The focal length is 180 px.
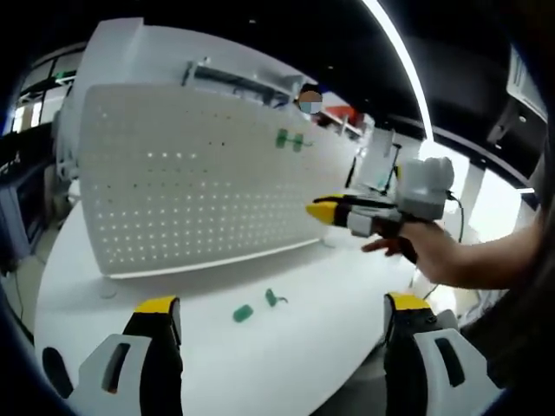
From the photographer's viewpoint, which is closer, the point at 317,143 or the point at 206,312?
the point at 206,312

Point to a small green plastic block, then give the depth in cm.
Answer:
(242,313), 30.6 cm

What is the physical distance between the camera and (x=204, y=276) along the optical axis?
0.375m

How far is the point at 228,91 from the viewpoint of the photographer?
2269mm

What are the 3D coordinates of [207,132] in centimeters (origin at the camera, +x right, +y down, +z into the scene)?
(-12.4, -13.6, 27.7)

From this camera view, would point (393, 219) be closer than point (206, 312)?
Yes

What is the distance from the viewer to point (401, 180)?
0.568 feet

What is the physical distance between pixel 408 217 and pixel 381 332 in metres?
0.321

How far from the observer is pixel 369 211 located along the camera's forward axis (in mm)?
201

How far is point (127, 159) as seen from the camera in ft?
0.681

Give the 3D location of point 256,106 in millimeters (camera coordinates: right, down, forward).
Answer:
(-45, -200, 306)

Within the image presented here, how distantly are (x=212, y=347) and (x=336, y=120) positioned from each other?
3.985 metres

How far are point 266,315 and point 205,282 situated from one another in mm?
150

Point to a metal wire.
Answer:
(276, 300)

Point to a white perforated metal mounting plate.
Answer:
[199, 178]

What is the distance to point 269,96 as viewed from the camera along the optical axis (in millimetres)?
2705

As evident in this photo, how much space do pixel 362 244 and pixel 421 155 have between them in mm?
4992

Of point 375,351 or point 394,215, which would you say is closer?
point 394,215

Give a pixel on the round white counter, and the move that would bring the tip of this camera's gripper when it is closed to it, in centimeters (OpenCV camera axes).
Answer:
(286,347), offset (1.4, 19.0, 14.0)

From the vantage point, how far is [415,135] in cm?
386.9

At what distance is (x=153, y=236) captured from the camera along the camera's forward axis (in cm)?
29.2
